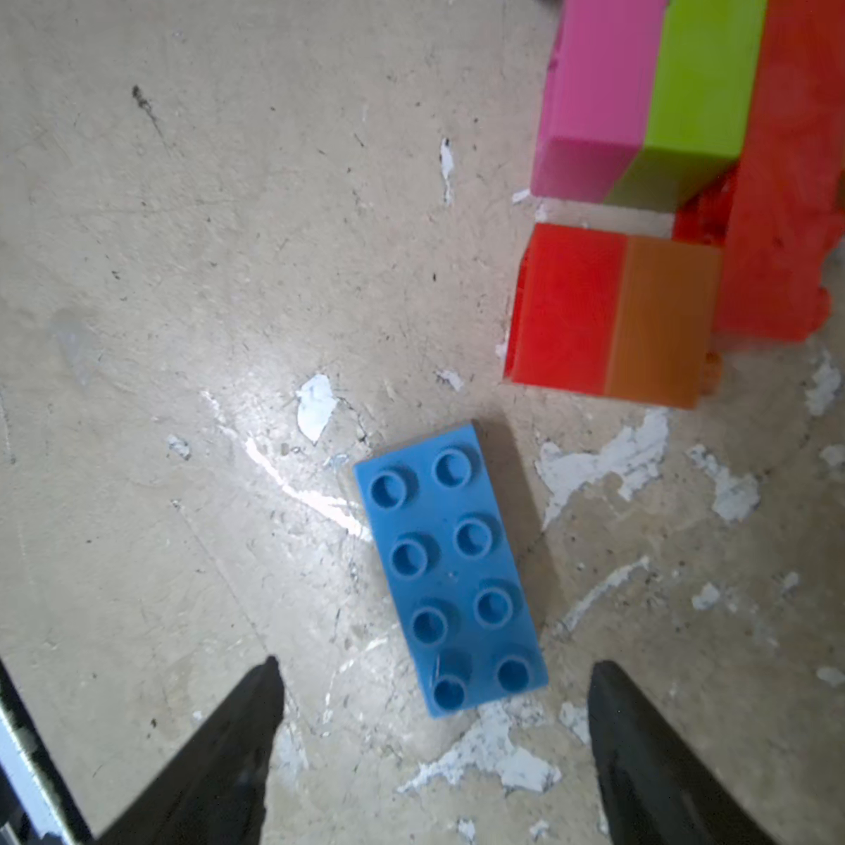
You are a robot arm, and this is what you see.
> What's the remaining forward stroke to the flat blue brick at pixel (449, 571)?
Approx. 1.0 in.
